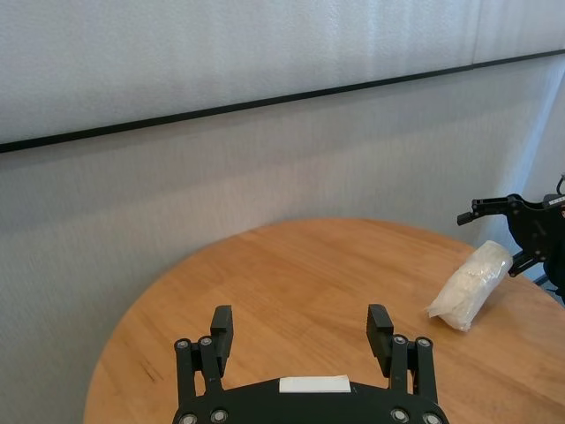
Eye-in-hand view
So how far away from us is the surface at (26, 139) in this picture? Tell me briefly.
Depth: 17.9 in.
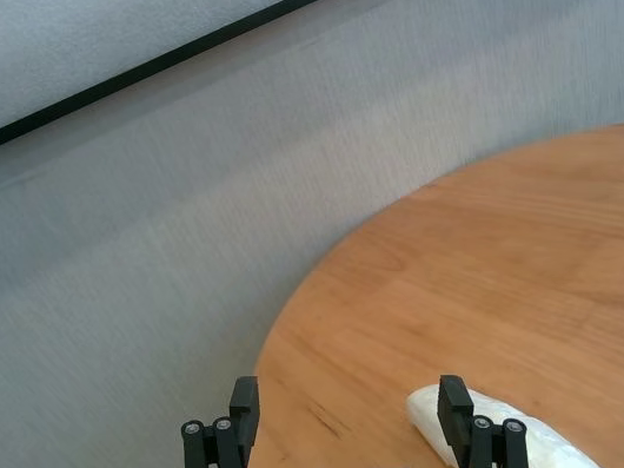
So how far away from us is the surface at (371, 43) in this picture? Tell me briefly.
Depth: 19.6 in.
